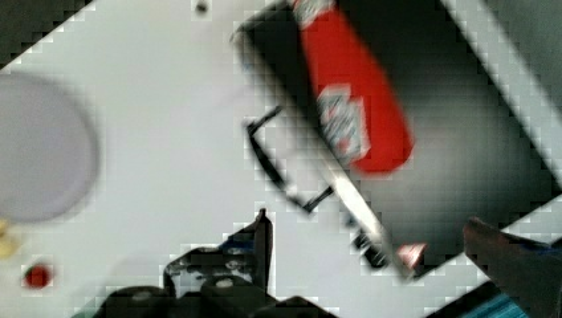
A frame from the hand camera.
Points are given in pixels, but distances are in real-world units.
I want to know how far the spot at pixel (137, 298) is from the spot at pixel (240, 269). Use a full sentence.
Measured in 3D, the distance from the spot at pixel (137, 298) to the spot at pixel (240, 269) is 3.1 cm.
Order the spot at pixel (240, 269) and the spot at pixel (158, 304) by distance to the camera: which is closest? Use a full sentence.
Of the spot at pixel (240, 269) and the spot at pixel (158, 304), the lower depth value goes to the spot at pixel (158, 304).
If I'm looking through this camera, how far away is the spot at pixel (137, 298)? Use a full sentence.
From the viewpoint of this photo, the spot at pixel (137, 298) is 9.1 cm away.
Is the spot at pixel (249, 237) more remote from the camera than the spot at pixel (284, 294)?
nope
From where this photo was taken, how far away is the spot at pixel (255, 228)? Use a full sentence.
The camera depth at the spot at pixel (255, 228) is 14.4 cm.
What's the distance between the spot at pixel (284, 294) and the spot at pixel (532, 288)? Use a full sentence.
In the real scene, the spot at pixel (284, 294) and the spot at pixel (532, 288) are separated by 49.5 cm, point to point.
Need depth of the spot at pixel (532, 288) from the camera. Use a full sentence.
The spot at pixel (532, 288) lies at roughly 13.3 cm from the camera.
